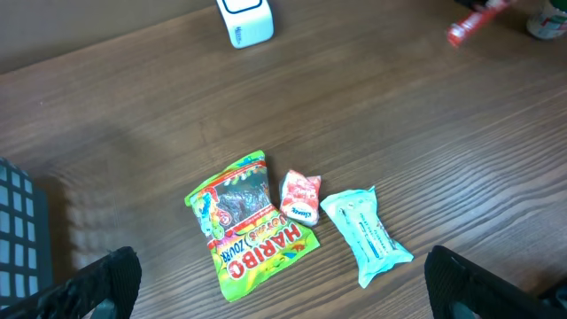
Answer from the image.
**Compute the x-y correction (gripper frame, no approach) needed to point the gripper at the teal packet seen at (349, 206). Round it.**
Right: 9 cm / down: 16 cm.

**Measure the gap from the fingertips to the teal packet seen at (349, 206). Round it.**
32 cm.

